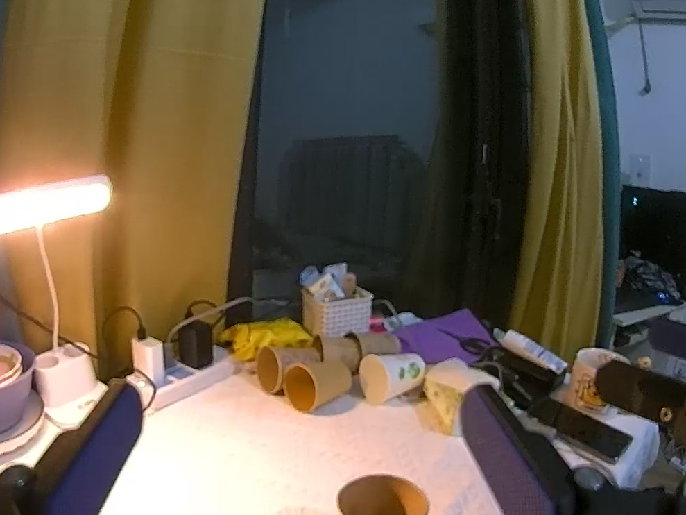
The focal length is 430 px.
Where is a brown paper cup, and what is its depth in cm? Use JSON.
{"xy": [315, 384], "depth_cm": 54.5}
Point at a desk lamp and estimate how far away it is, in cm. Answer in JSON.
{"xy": [68, 387], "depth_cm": 50.0}
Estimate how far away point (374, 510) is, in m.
0.324
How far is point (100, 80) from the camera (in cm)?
45.4
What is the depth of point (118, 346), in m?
0.581
